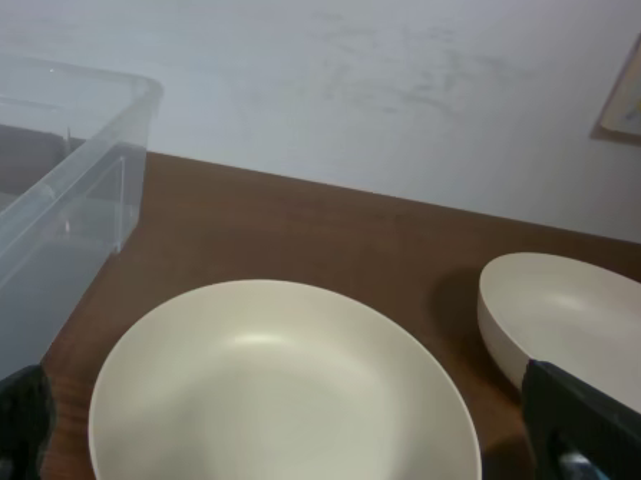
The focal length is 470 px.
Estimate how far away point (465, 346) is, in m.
0.38
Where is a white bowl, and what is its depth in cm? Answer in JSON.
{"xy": [267, 384], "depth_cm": 30.7}
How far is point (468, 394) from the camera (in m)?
0.34
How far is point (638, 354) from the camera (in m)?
0.40
